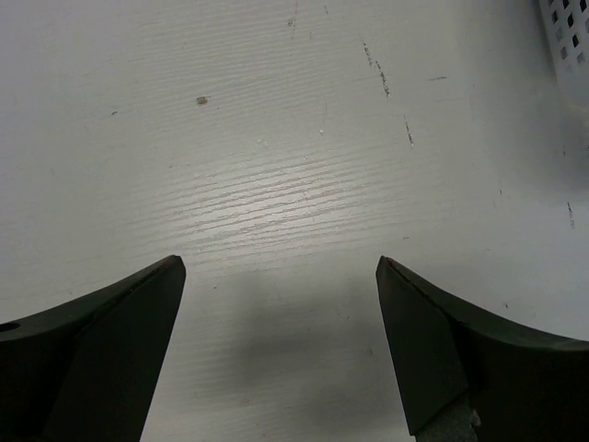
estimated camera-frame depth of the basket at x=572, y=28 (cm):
18.2
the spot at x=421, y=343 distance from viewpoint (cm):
10.0
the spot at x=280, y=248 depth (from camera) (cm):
21.2
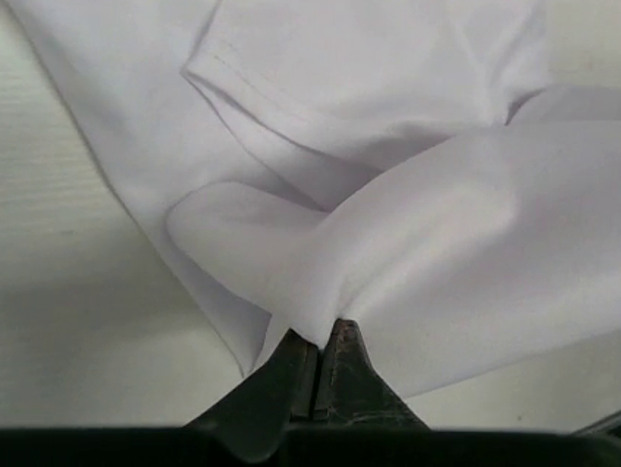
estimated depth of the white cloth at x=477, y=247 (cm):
16.3
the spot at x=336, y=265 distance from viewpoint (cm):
14.1
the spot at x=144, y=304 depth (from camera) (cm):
24.3
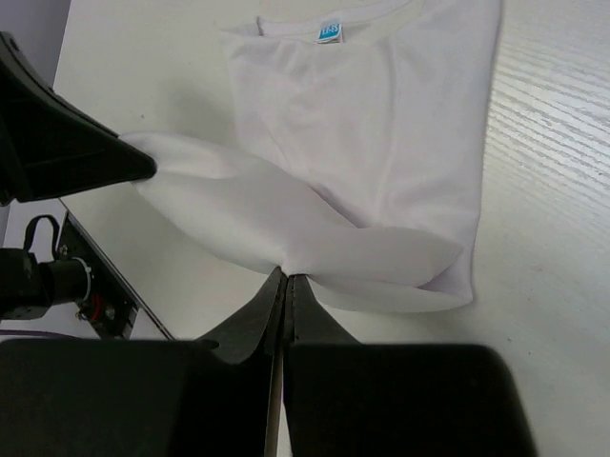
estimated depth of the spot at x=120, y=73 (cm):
49.3
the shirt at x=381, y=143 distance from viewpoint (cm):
29.7
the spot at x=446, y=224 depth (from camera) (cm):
27.3
